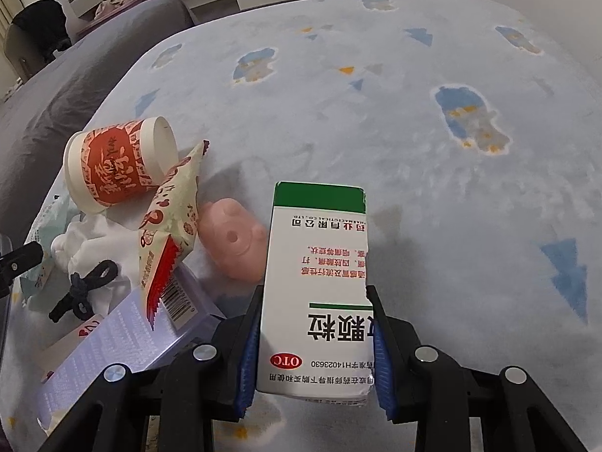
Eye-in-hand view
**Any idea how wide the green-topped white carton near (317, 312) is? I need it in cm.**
3.5

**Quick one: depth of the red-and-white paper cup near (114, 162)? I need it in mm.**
178

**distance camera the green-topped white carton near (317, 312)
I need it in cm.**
9.8

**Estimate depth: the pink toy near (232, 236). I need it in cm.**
15.1

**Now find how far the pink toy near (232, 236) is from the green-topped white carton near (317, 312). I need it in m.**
0.072

